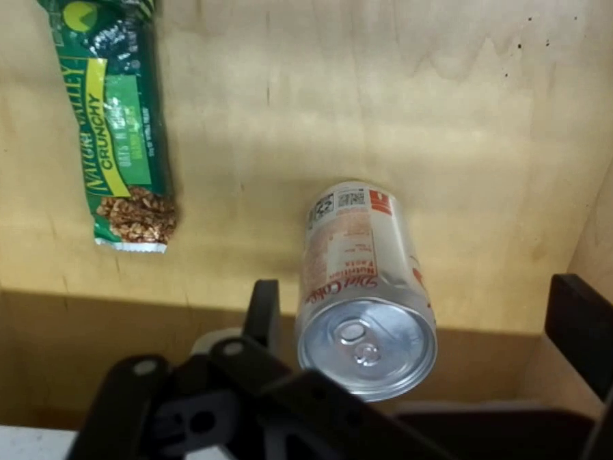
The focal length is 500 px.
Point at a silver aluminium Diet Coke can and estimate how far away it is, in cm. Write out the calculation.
Position in the image: (363, 290)
Edge pixels: (300, 291), (426, 291)
Apparent size = 426 − 300 = 126 px
Actual size ≈ 5.0 cm
Distance from the camera = focal length × actual size / apparent size = 500 × 5.0 / 126 = 19.8 cm
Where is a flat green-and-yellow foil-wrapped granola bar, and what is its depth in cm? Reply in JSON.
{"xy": [115, 130], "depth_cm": 22.5}
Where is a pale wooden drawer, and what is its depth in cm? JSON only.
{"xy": [467, 122], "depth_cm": 25.0}
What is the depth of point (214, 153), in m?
0.257
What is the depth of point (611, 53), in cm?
23.5
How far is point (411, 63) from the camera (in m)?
0.237
